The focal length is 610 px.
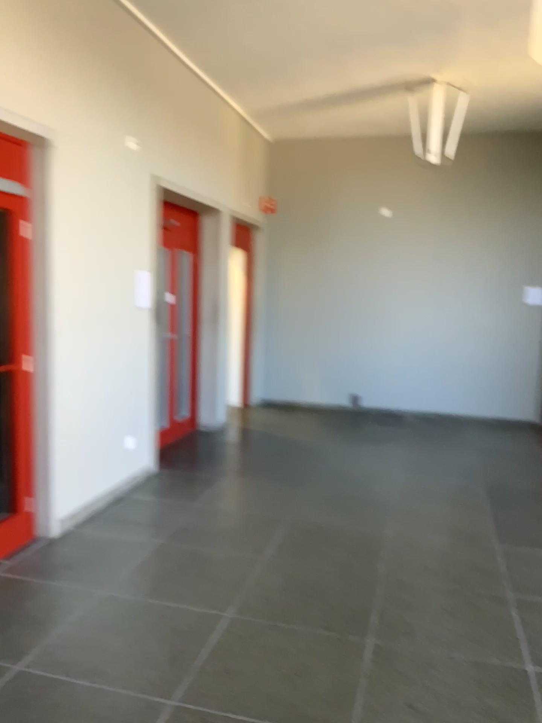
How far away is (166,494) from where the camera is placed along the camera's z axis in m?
4.62

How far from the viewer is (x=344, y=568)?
138 inches

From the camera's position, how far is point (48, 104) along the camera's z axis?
3.48 m

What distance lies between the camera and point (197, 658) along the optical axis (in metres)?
2.61

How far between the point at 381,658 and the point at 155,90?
13.8 ft

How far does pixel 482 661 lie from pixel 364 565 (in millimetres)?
964

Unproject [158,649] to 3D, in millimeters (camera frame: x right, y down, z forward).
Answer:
(-487, 1290, 2654)

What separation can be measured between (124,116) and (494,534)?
152 inches

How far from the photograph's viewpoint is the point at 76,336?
3900 millimetres

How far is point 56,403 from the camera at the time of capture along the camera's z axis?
374 cm

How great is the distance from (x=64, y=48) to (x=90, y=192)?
84cm

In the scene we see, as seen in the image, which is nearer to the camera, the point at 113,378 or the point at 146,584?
the point at 146,584

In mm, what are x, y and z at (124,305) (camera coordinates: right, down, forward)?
(-1085, -361, 4535)

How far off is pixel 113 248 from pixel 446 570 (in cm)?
302

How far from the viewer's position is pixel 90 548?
143 inches

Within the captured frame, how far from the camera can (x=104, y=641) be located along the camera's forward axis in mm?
2699

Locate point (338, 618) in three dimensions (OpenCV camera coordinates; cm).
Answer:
(34, 129, 296)

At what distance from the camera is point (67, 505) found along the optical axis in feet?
12.9

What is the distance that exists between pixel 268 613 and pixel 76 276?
7.57ft
